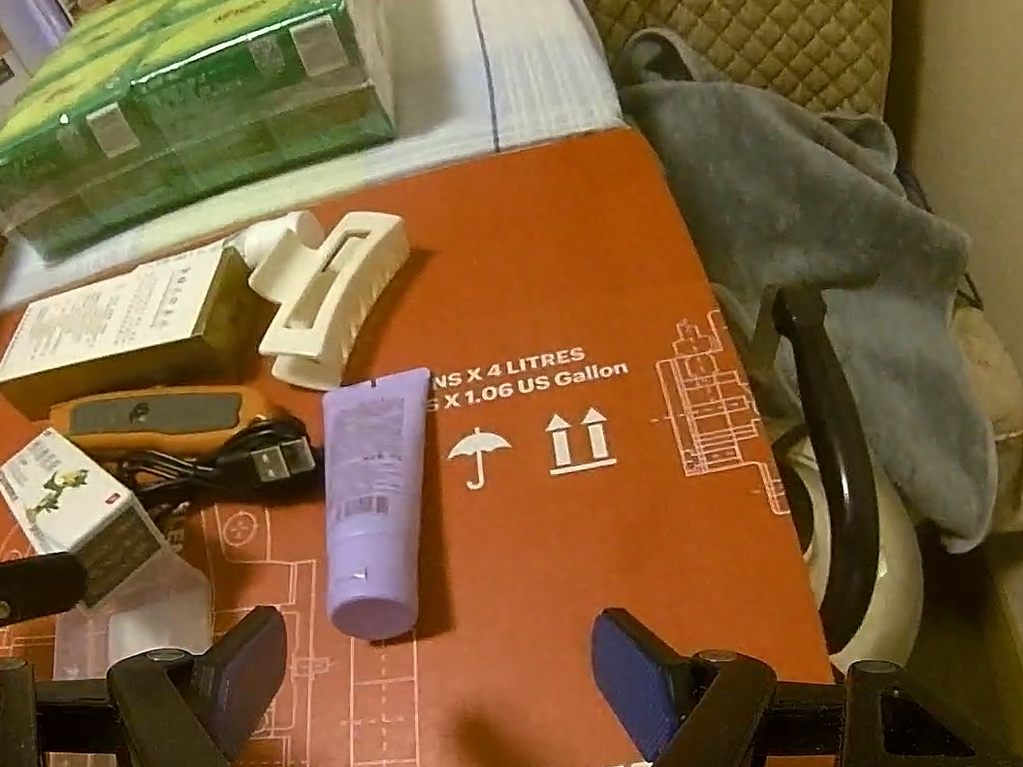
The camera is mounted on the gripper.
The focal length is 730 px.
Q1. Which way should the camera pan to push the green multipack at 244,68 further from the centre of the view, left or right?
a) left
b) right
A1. b

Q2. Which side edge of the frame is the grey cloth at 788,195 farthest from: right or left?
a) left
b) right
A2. a

